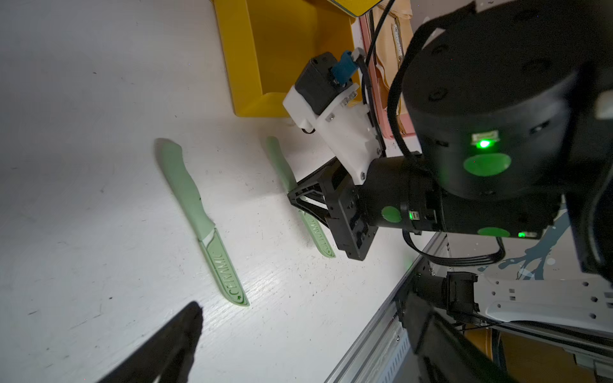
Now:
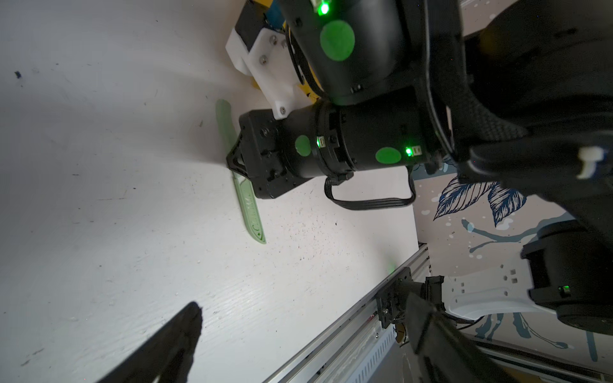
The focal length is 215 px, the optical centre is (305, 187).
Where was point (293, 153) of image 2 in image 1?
moved
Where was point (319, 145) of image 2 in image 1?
moved
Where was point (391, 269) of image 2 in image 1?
[409, 263]
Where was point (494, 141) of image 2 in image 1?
moved
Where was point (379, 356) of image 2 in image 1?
[401, 355]
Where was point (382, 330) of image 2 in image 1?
[403, 330]
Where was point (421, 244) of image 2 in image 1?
hidden
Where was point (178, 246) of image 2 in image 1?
hidden
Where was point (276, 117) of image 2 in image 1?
moved
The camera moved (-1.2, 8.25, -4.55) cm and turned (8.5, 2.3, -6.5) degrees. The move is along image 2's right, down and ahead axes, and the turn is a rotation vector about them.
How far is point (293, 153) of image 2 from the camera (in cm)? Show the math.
Same point in image 1: it moved, so can't triangulate
Depth ~ 16.9 cm
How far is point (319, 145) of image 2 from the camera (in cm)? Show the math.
Same point in image 1: it moved, so can't triangulate
Depth ~ 14.9 cm
